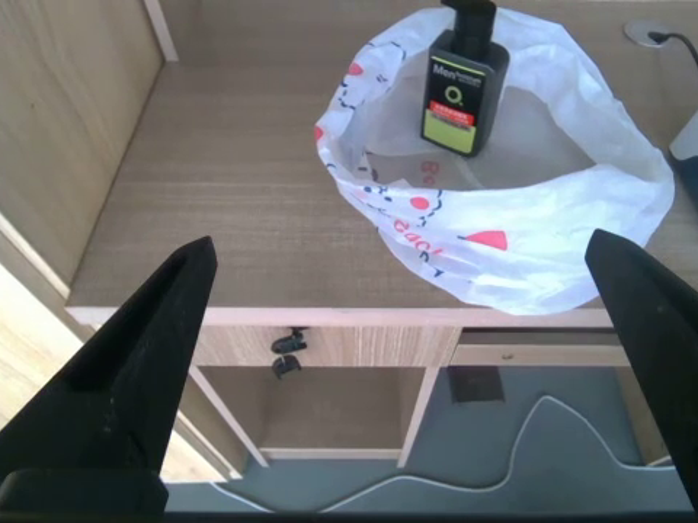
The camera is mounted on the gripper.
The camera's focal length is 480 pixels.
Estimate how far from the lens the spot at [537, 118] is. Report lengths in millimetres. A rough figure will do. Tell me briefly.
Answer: It's roughly 486 mm from the lens.
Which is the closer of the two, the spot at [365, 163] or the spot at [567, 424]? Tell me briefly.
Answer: Looks like the spot at [365, 163].
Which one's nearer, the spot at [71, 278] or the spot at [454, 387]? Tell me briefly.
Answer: The closer one is the spot at [71, 278].
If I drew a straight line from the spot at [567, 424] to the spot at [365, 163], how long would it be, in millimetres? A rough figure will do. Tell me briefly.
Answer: They're about 871 mm apart.
